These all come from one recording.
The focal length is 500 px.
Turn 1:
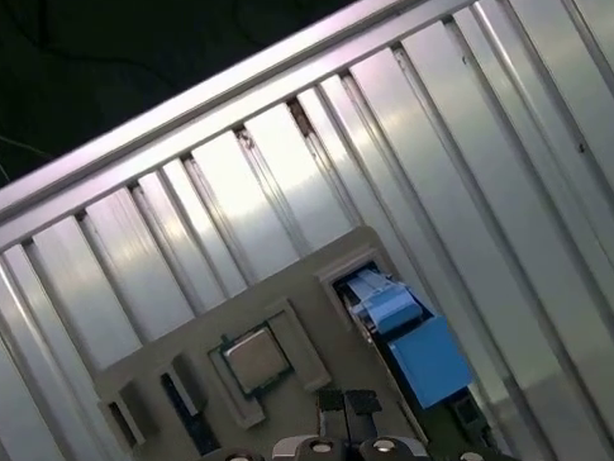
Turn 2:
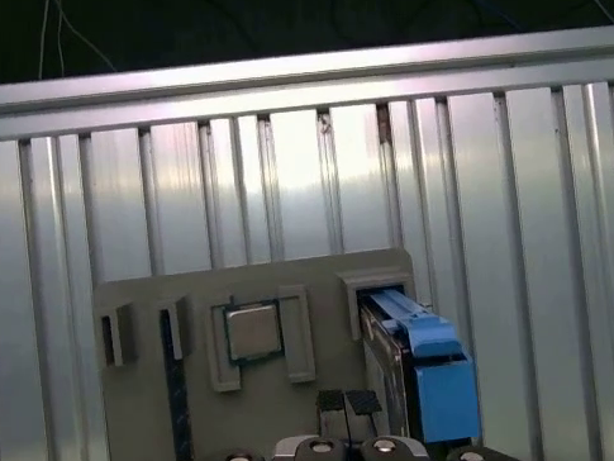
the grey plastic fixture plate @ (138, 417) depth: 33 centimeters
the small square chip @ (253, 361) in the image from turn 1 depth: 32 centimeters
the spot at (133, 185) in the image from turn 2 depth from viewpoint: 33 centimeters
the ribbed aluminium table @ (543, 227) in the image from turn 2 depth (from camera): 34 centimeters
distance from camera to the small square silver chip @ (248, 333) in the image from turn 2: 32 centimeters
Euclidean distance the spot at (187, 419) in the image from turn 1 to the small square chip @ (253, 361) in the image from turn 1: 5 centimeters
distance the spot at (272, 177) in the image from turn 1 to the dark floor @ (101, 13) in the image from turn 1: 105 centimeters
